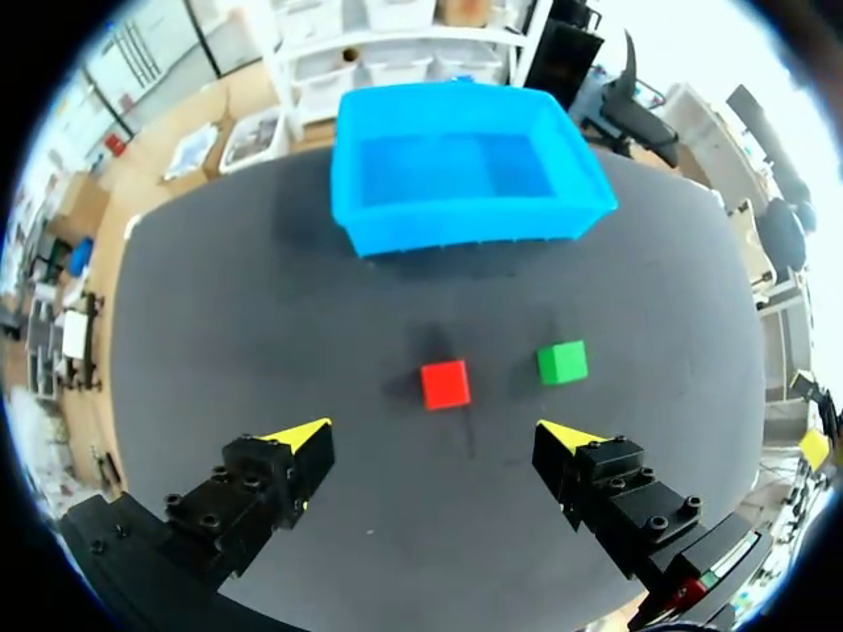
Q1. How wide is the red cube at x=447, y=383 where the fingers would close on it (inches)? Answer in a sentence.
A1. In reality, the red cube at x=447, y=383 is 1.3 inches wide.

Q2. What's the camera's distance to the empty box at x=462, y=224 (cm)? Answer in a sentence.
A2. Along the camera's viewing axis, the empty box at x=462, y=224 is 20.5 centimeters out.

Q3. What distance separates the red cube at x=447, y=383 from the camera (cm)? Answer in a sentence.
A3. The estimated depth of the red cube at x=447, y=383 from the camera is 18.9 centimeters.

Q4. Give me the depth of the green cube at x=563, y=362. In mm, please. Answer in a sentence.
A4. From where the picture was taken, the green cube at x=563, y=362 is about 198 millimeters away.

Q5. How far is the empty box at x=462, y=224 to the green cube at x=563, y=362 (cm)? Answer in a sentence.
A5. The 3D distance between the empty box at x=462, y=224 and the green cube at x=563, y=362 comes to 13.2 centimeters.

